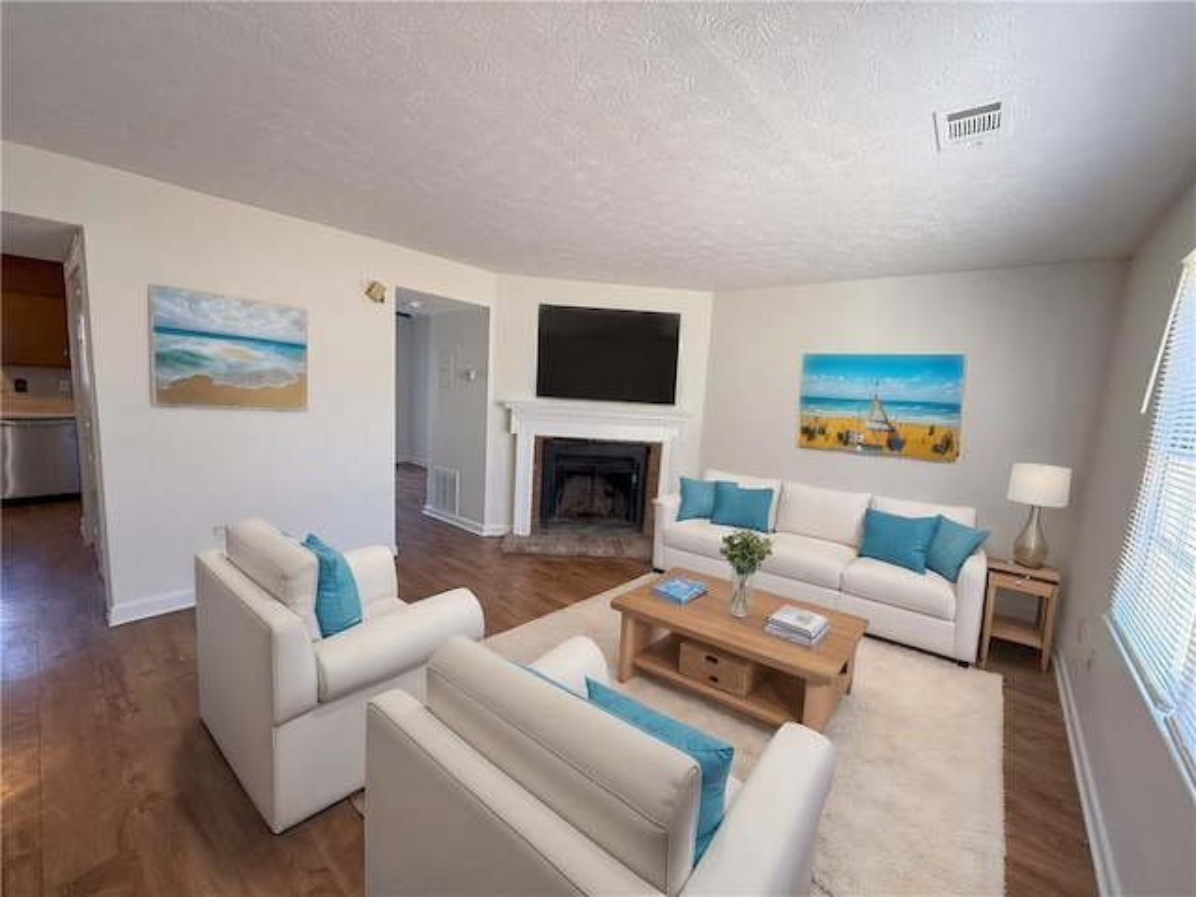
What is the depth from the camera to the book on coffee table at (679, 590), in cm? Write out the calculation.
Edges: (657, 583), (700, 596)
Real size parallel to the image plane ≈ 25.3 cm
Size in pixels = √((700 - 657)² + (596 - 583)²) = 45 px
Focal length ≈ 510 px
Depth = focal length × real size / size in pixels = 510 × 25.3 / 45 = 286.7 cm
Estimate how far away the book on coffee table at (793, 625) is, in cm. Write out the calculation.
Edges: (769, 615), (825, 635)
Real size parallel to the image plane ≈ 28.5 cm
Size in pixels = √((825 - 769)² + (635 - 615)²) = 59 px
Depth = focal length × real size / size in pixels = 510 × 28.5 / 59 = 246.4 cm
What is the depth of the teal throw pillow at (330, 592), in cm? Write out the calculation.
Edges: (310, 533), (331, 636)
Real size parallel to the image plane ≈ 37.5 cm
Size in pixels = √((331 - 310)² + (636 - 533)²) = 105 px
Depth = focal length × real size / size in pixels = 510 × 37.5 / 105 = 182.1 cm
